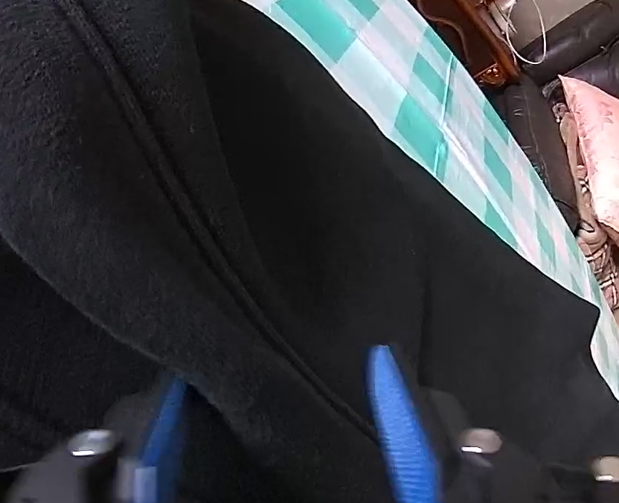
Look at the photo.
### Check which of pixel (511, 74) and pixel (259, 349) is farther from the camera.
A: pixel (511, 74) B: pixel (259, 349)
A: pixel (511, 74)

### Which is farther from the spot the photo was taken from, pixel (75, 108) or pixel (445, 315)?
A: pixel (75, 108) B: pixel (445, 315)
B: pixel (445, 315)

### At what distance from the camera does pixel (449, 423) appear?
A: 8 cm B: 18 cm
A: 8 cm

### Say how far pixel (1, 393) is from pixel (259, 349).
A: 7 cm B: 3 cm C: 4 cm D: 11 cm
A: 7 cm

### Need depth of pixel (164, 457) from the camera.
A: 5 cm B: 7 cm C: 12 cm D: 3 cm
B: 7 cm

